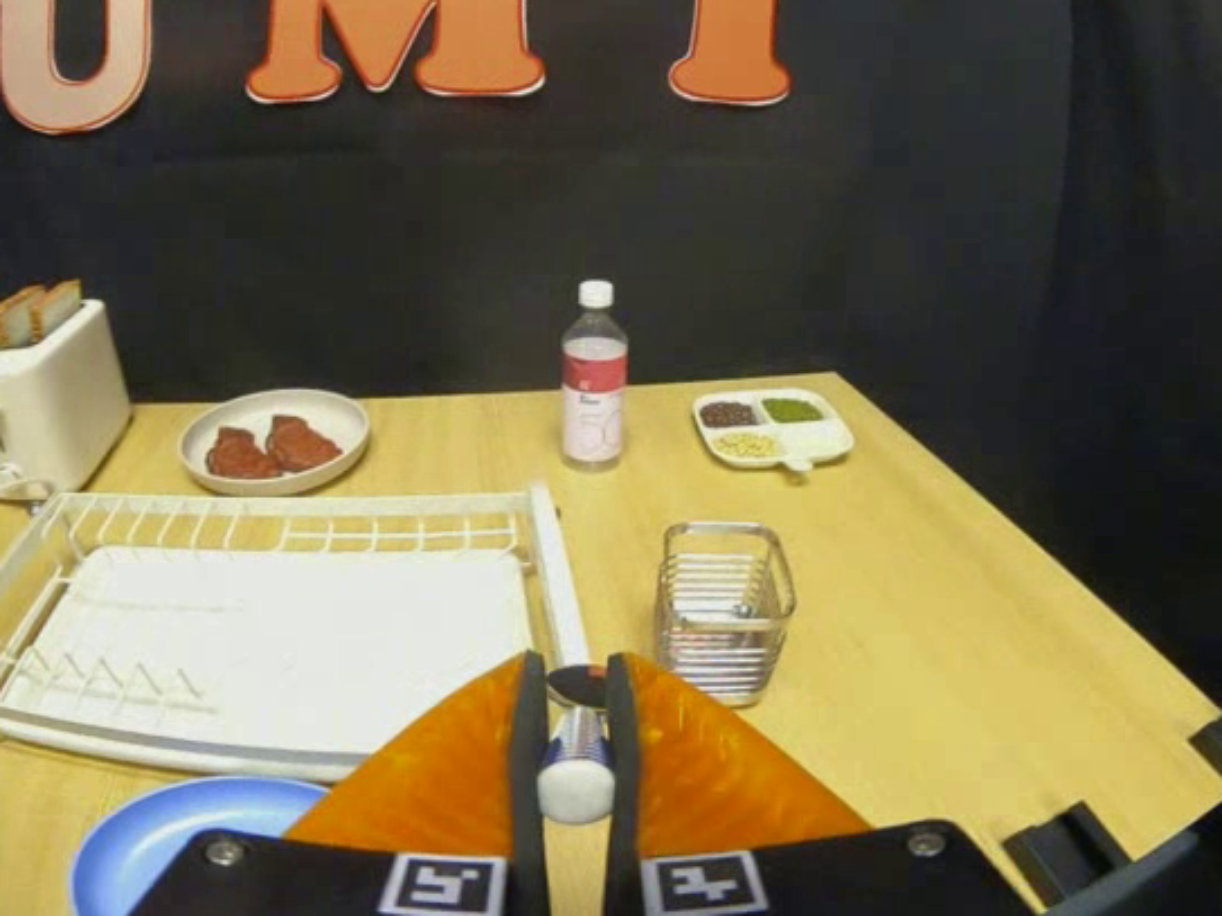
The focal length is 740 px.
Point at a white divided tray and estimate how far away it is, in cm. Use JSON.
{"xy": [773, 426], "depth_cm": 71.8}
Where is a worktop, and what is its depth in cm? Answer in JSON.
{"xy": [975, 622], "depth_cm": 42.9}
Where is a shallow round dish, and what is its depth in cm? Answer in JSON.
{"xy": [273, 439], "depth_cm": 69.3}
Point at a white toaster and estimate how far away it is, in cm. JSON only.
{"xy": [34, 397], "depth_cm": 52.5}
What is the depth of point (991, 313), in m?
0.912
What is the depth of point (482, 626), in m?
0.464
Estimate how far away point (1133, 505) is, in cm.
77.8
